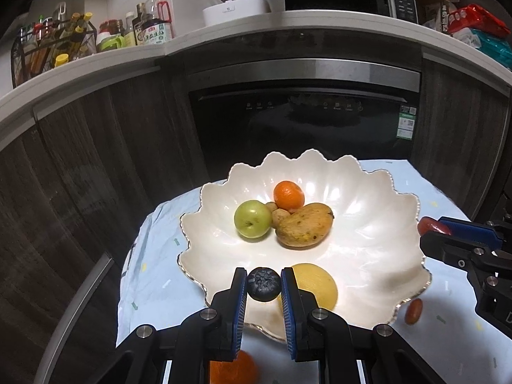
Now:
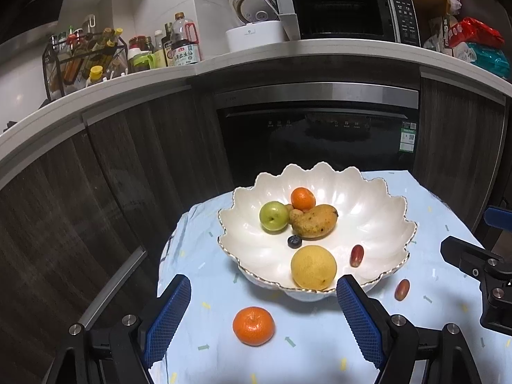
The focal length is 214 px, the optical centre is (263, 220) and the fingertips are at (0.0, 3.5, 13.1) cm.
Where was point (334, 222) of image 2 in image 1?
[329, 225]
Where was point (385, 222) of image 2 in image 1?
[392, 225]
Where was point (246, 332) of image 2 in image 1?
[223, 382]
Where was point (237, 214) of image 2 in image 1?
[206, 218]
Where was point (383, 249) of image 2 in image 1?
[393, 260]
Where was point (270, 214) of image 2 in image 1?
[248, 218]
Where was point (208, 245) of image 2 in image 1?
[173, 258]
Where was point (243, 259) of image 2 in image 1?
[213, 281]
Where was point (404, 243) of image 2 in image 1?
[420, 253]
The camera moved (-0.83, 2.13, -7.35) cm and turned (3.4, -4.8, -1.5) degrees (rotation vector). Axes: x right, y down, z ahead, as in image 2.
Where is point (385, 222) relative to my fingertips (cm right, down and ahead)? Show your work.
Same point in image 1: (392, 225)
Lens distortion: noticeable, but triangulation still works here
With the camera's turn undone = (392, 225) rotated by (-3.4, 4.8, 1.5) degrees = (418, 242)
Parallax in x = 418 - 385 = 33 px
Pixels from centre = 418 - 263 = 155 px
Depth = (focal length * move right - pixels from centre * move ahead) / parallax = (214 * (-0.83) - 155 * (-7.35)) / 33 = (-177.62 - (-1139.25)) / 33 = 961.63 / 33 = 29.1 cm
Right of the camera ~ 18.7 cm
Down from the camera ~ 0.4 cm
From the fingertips = (right, down, depth) - fingertips = (18.7, 0.4, 29.1) - (0.0, 3.5, 13.1) = (18.7, -3.1, 16.0) cm
Between the fingers? no
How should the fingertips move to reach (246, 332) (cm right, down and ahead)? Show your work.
Same point in image 1: (223, 382)
Lens distortion: too large to triangulate
Estimated depth ~ 20.0 cm
Right of the camera ~ -1.7 cm
Down from the camera ~ 11.7 cm
From the fingertips = (right, down, depth) - fingertips = (-1.7, 11.7, 20.0) - (0.0, 3.5, 13.1) = (-1.7, 8.2, 6.9) cm
Between the fingers? no
